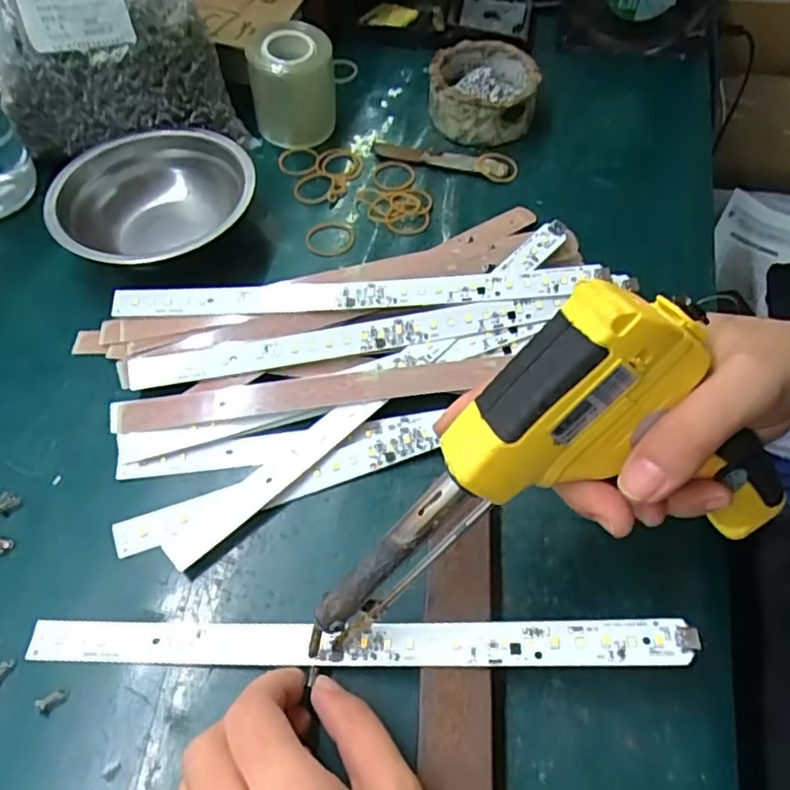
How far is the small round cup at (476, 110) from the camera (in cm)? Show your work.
Opposite edges: (428, 93), (537, 93)
Actual size: about 8.3 cm
Size in the image = 537 - 428 = 109 px
Focal length: about 630 px
Depth = focal length * actual size / size in the image = 630 * 8.3 / 109 = 48.0 cm
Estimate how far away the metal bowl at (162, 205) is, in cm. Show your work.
Opposite edges: (44, 223), (255, 170)
Actual size: about 14.5 cm
Size in the image = sqrt((255 - 44)^2 + (223 - 170)^2) = 218 px
Depth = focal length * actual size / size in the image = 630 * 14.5 / 218 = 41.9 cm
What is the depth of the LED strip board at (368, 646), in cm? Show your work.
Opposite edges: (29, 642), (698, 642)
Actual size: about 28.6 cm
Size in the image = 698 - 29 = 669 px
Depth = focal length * actual size / size in the image = 630 * 28.6 / 669 = 26.9 cm
